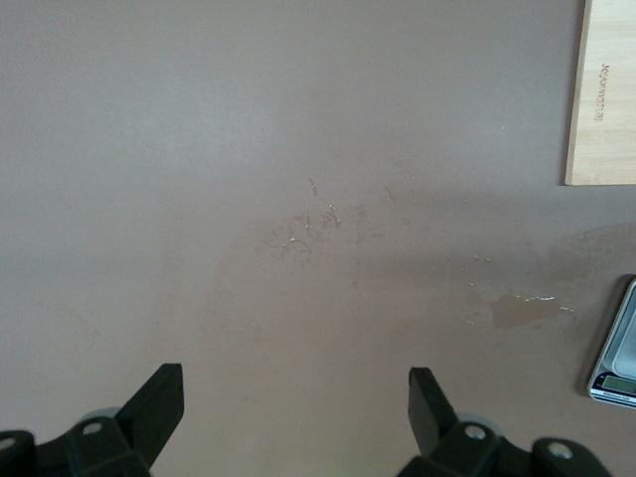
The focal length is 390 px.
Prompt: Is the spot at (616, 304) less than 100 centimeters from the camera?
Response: Yes

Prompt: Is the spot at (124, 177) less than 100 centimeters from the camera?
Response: Yes

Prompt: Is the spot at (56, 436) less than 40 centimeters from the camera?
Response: No

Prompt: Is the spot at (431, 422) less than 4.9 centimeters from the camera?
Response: No

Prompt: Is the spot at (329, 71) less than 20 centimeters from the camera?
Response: No

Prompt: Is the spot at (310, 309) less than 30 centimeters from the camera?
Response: No

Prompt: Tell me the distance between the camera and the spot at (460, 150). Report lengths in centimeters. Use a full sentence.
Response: The distance from the camera to the spot at (460, 150) comes out to 53.2 centimeters.

